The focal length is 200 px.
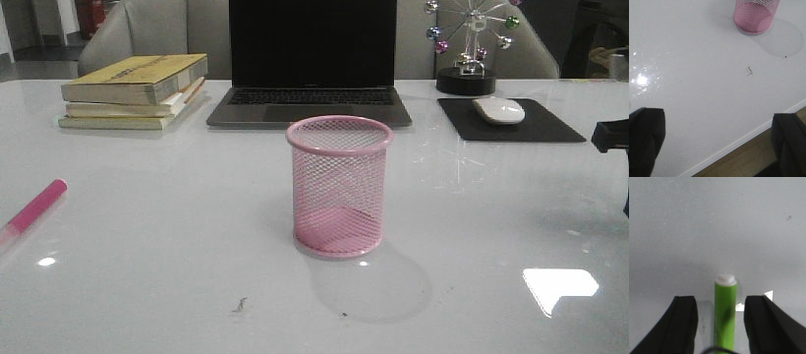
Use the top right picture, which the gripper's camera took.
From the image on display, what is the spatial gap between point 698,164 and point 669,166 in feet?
0.14

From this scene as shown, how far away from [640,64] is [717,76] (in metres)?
0.14

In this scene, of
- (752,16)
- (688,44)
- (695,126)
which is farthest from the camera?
(688,44)

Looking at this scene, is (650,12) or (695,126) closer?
(695,126)

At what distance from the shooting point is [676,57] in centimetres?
37.1

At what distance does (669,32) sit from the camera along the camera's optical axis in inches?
15.44

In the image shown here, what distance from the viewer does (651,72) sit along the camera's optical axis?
0.36 meters

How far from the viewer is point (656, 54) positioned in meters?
0.37

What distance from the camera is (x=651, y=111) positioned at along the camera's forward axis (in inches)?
4.14

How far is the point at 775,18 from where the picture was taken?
40.9 centimetres

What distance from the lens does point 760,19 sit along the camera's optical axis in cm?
35.7

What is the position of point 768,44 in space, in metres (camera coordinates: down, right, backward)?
(-0.085, 0.098, -0.384)

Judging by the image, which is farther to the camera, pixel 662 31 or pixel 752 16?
pixel 662 31

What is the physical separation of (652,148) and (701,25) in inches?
13.55

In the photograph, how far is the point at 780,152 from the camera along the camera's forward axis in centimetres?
9.4

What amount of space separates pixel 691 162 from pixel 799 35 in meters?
0.31

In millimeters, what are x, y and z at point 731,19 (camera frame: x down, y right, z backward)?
(-140, 29, -406)

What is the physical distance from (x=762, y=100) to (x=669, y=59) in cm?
18.2

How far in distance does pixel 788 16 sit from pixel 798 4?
1.77 inches

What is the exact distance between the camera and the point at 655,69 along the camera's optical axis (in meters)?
0.36

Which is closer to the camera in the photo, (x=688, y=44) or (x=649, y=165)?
(x=649, y=165)

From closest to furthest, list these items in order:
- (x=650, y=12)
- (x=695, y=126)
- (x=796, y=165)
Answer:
1. (x=796, y=165)
2. (x=695, y=126)
3. (x=650, y=12)

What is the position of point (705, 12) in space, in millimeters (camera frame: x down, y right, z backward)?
(-159, -26, -413)
